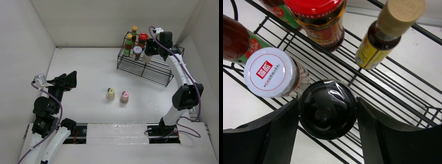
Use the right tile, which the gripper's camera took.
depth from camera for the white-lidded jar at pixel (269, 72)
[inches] 6.3in
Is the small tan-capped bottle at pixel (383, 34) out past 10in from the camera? Nope
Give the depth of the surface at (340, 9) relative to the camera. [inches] 5.4in
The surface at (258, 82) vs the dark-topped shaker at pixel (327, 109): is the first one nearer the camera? Nope
